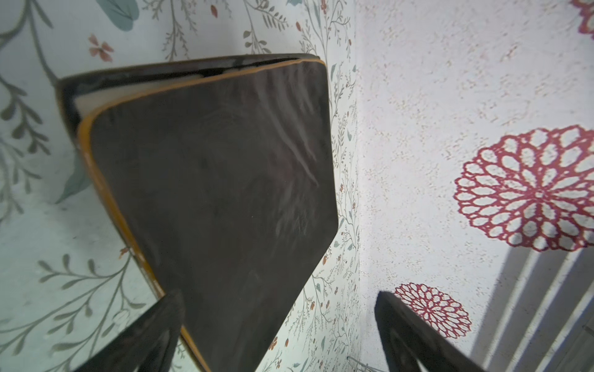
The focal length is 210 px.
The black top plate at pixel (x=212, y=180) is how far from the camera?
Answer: 13 cm
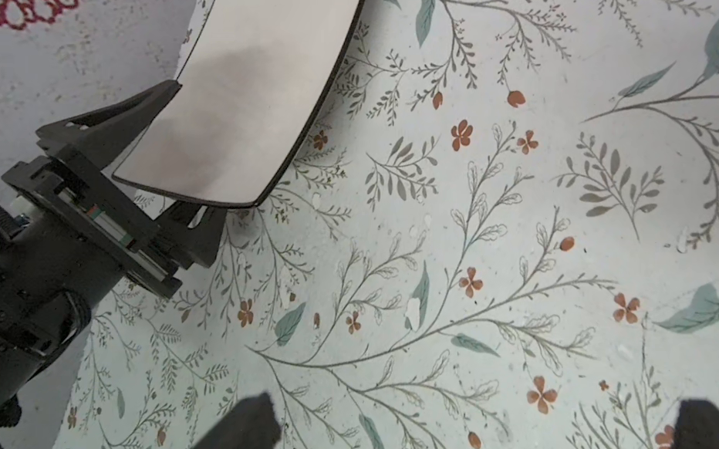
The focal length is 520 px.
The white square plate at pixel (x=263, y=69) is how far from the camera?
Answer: 44 cm
